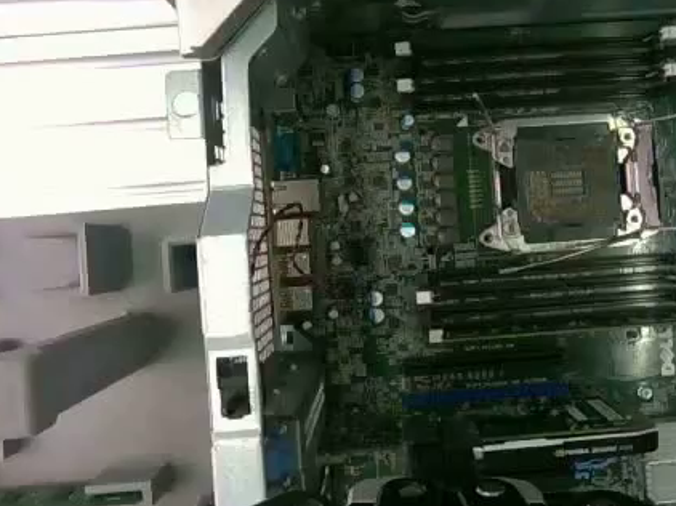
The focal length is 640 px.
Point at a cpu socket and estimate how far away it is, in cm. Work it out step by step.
Pixel: (574, 180)
Opposite edges: (493, 187), (652, 177)
Span in the image = sqrt((652 - 493)**2 + (187 - 177)**2) = 159 px
Physical span ~ 9.0 cm
Depth = focal length * physical span / span in the image = 640 * 9.0 / 159 = 36.2 cm
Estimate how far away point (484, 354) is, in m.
0.356
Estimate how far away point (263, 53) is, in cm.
23.5
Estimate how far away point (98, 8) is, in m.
0.374
